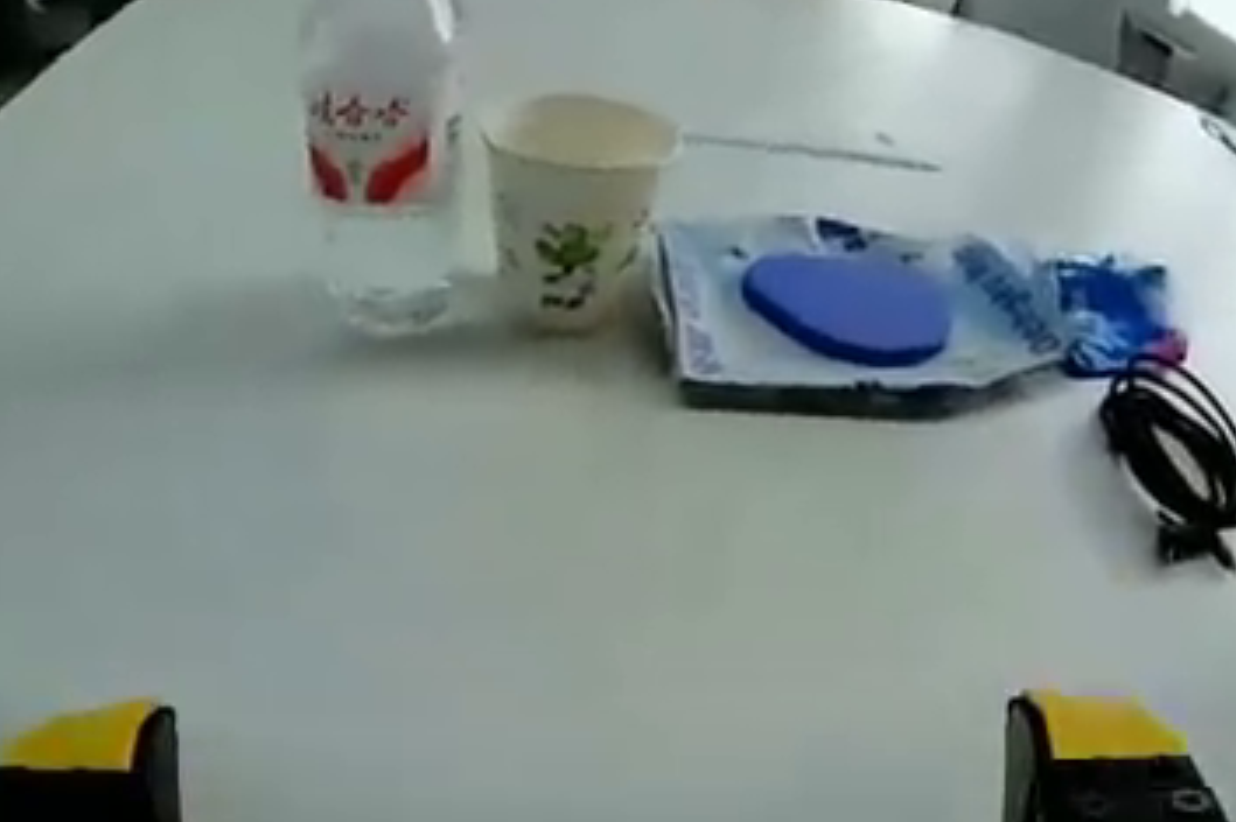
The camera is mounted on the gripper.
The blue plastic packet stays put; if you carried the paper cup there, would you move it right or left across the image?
right
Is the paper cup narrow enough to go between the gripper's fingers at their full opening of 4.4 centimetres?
no
